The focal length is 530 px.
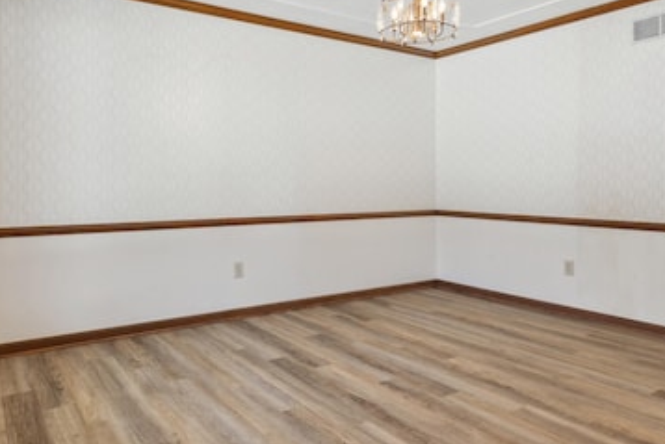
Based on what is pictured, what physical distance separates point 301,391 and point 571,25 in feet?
12.2

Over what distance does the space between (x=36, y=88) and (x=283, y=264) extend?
236 cm

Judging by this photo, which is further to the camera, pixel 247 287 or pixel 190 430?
pixel 247 287

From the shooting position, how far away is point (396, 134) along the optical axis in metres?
5.47

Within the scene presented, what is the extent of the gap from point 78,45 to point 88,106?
43 cm

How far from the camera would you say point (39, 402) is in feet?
9.15

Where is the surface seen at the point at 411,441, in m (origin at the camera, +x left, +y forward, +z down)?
(-0.35, 2.43, 0.96)

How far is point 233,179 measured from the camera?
4.40 meters

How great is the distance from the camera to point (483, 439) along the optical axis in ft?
8.05

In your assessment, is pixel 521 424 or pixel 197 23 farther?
pixel 197 23

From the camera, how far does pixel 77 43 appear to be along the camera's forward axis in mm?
3627

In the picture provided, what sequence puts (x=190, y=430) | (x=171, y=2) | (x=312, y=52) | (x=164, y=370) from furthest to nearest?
1. (x=312, y=52)
2. (x=171, y=2)
3. (x=164, y=370)
4. (x=190, y=430)

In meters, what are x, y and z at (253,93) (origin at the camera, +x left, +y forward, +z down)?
(0.68, 4.46, -1.10)

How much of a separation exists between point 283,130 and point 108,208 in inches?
63.5

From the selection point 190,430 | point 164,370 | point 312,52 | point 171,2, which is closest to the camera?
point 190,430

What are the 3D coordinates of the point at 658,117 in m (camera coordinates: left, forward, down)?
(-2.44, 4.01, -0.79)

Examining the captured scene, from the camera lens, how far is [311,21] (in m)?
4.61

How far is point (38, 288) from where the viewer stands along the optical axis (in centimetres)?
357

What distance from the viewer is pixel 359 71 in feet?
16.8

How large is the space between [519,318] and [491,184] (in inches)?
54.8

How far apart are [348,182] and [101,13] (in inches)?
101

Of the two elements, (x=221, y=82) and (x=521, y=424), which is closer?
(x=521, y=424)

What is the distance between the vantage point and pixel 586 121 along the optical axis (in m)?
4.46
